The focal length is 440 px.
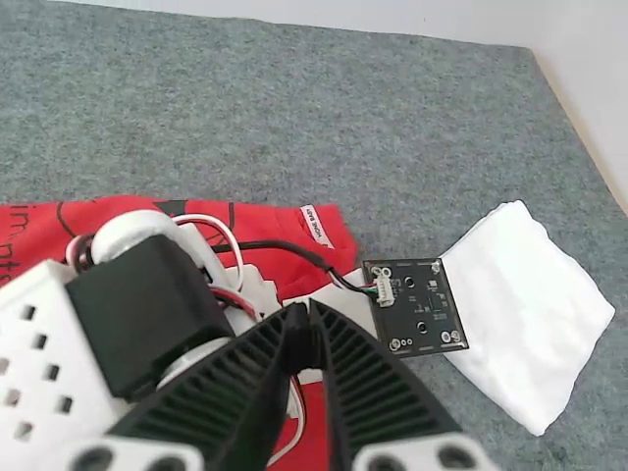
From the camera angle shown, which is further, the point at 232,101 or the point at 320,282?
the point at 232,101

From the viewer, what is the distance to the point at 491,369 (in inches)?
13.06

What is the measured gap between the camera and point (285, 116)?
1.392 feet

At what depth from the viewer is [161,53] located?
16.95 inches

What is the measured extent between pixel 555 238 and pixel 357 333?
1.230ft

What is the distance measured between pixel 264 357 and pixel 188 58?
404 mm

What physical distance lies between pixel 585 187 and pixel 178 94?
1.364 ft

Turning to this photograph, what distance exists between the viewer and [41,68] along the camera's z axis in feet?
1.30

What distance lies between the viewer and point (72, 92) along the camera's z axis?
0.39 metres

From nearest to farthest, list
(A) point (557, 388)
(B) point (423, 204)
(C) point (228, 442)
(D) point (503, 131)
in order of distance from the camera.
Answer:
(C) point (228, 442)
(A) point (557, 388)
(B) point (423, 204)
(D) point (503, 131)

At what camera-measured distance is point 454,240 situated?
0.40 m

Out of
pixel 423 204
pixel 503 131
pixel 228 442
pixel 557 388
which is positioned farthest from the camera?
pixel 503 131

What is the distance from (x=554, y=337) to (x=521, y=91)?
296 mm

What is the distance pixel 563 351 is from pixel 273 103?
331mm

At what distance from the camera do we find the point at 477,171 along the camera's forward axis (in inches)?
17.29

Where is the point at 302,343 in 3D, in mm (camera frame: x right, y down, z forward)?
(-5, 29, 120)

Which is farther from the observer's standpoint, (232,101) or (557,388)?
(232,101)

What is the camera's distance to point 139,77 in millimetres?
412

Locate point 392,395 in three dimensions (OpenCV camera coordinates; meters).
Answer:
(0.015, 0.033, 0.091)

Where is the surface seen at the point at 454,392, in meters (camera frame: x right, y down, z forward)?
(0.100, 0.117, 0.334)

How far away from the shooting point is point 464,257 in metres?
0.37

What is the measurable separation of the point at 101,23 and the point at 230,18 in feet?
0.41
